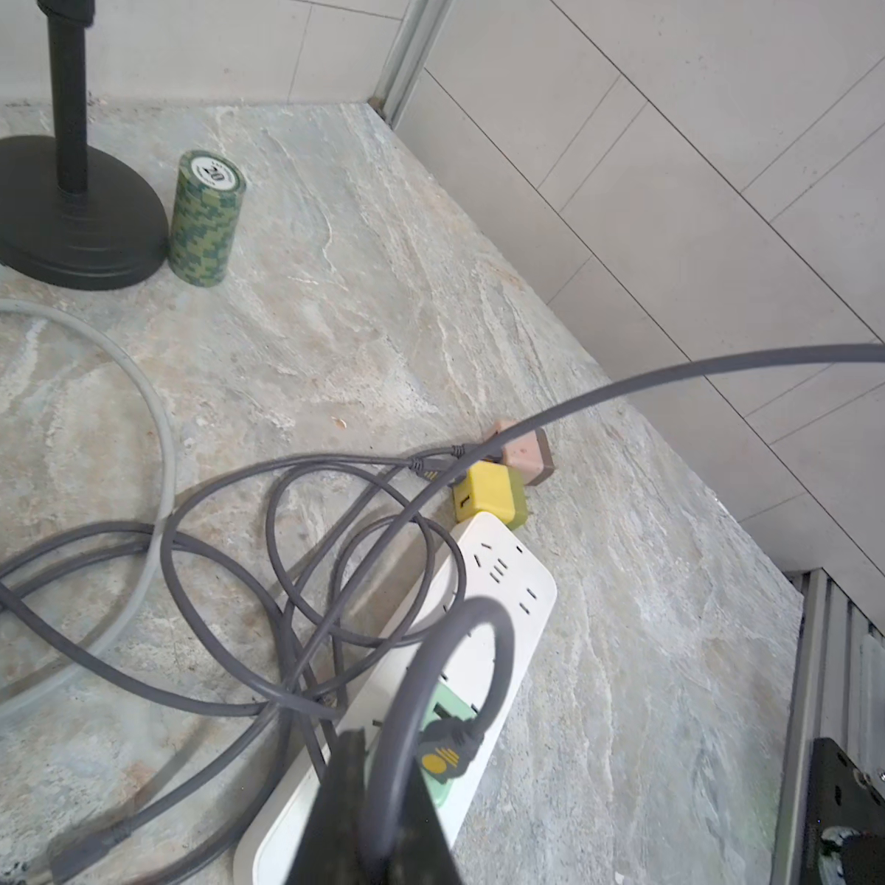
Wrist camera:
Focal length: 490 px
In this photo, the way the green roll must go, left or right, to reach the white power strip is right.
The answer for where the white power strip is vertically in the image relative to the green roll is down.
